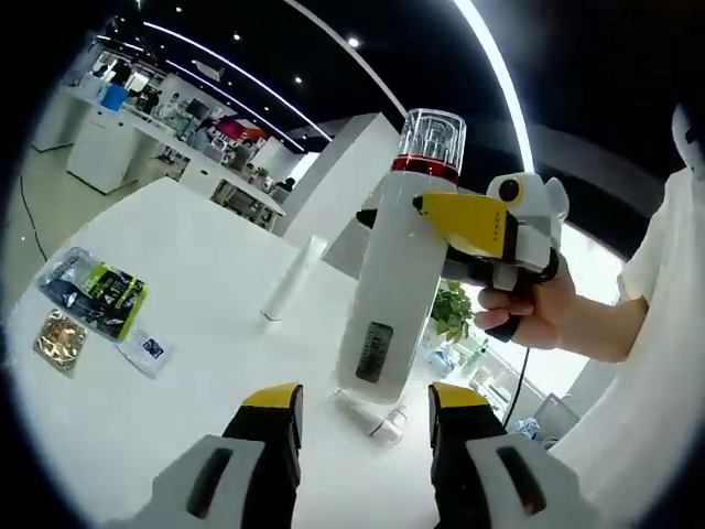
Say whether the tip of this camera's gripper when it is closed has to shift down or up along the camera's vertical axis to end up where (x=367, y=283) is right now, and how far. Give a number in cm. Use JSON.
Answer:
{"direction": "up", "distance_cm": 4.9}

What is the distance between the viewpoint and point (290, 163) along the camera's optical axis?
16.910ft

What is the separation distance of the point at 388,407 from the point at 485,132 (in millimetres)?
2812

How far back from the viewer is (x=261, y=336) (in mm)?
349

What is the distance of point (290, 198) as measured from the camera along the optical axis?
2918mm

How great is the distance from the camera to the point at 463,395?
9.0cm

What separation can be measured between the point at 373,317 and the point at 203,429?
0.20m

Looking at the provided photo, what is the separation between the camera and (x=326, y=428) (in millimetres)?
259

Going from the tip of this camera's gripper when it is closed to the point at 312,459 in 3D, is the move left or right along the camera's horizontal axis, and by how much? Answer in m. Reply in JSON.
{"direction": "left", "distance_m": 0.054}

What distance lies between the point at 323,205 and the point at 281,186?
1.65 meters

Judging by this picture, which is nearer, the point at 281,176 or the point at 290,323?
the point at 290,323

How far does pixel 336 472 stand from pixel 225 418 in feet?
0.45

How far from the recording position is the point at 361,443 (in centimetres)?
26.7

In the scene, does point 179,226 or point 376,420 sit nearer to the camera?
point 376,420

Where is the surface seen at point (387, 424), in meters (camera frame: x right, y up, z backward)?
(0.036, -0.217, -0.299)

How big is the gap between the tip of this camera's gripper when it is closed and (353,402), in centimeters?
23.8

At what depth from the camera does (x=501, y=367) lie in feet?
6.22

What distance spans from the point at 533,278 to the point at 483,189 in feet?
11.04

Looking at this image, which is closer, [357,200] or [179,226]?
[179,226]

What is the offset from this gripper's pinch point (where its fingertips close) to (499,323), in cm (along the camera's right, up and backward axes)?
(12.6, 1.1, -5.9)

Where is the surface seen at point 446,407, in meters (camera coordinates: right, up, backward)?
(0.035, -0.054, -0.084)

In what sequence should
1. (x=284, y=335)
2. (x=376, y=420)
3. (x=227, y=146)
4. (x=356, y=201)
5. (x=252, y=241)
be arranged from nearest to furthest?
(x=376, y=420), (x=284, y=335), (x=252, y=241), (x=356, y=201), (x=227, y=146)

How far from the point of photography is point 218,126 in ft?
10.40

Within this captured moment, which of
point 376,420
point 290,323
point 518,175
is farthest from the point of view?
point 290,323

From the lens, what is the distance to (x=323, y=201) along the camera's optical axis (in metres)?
2.71

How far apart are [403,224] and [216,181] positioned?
90.20 inches

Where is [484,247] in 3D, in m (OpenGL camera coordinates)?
(0.055, 0.015, -0.096)
